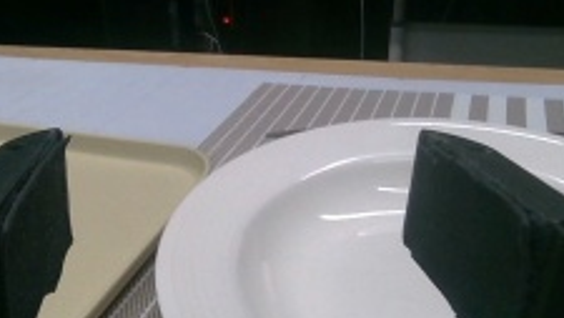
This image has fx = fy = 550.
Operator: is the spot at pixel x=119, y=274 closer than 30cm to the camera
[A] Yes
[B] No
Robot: A
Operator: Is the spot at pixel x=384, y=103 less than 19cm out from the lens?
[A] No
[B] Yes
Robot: A
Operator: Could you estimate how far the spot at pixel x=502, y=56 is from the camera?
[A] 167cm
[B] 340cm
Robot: A
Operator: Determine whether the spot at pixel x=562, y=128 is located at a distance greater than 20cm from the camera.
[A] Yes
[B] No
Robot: A
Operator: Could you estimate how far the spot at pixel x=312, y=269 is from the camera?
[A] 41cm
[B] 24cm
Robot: B
